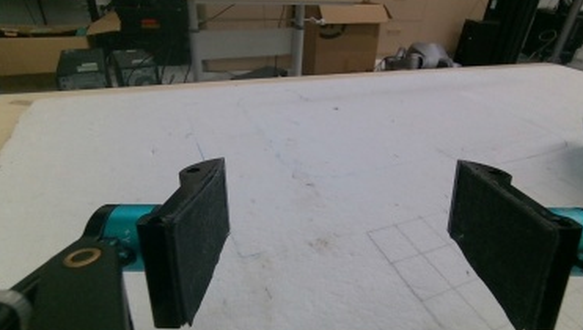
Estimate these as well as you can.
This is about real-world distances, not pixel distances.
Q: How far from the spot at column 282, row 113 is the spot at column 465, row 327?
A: About 0.240 meters.
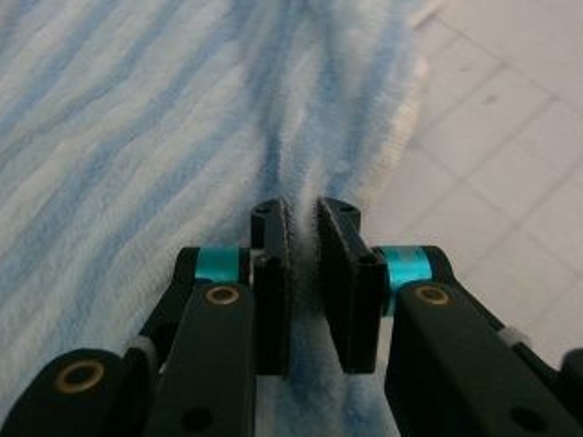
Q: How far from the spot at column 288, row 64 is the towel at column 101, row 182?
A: About 0.076 meters.
